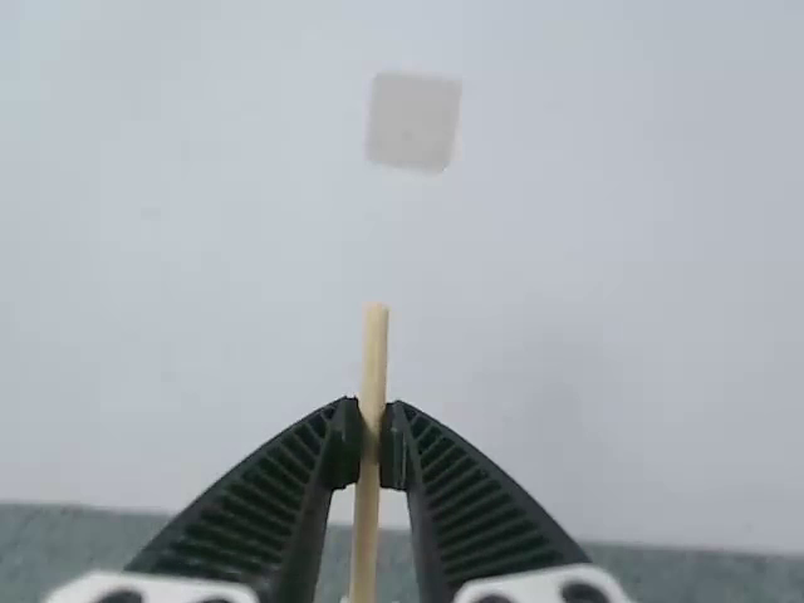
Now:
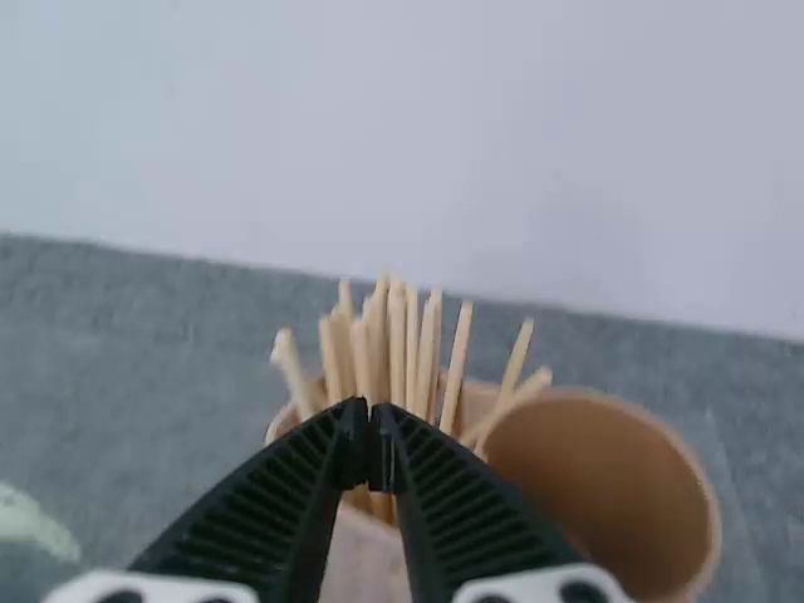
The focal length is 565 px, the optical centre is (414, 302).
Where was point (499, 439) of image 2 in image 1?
out of view
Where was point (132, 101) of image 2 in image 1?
[131, 385]
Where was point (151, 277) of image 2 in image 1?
[139, 541]
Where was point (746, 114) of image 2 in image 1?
[655, 365]
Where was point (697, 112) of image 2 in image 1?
[613, 366]
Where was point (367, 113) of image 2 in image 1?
[337, 382]
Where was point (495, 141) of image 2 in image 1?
[449, 396]
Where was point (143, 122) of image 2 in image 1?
[140, 401]
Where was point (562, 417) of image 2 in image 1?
out of view
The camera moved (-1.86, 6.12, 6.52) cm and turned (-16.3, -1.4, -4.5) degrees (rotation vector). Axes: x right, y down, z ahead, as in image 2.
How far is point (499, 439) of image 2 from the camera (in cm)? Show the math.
In image 1: out of view, so can't triangulate
Depth ≈ 20.0 cm
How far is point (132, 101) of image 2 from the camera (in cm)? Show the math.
In image 1: (131, 385)
Lens distortion: small
With the camera's turn undone = (131, 385) rotated by (16.3, 1.4, 4.5) degrees = (148, 201)
Shift in y = 201 − 101 = 100 px
Pixels from centre = 201 − 302 = -101 px
Depth = (focal length × move down − pixels from centre × move ahead) / shift = (565 × 6.12 − (-101) × 6.52) / 100 = (3457.8 − (-658.52)) / 100 = 4116.32 / 100 = 41.2 cm
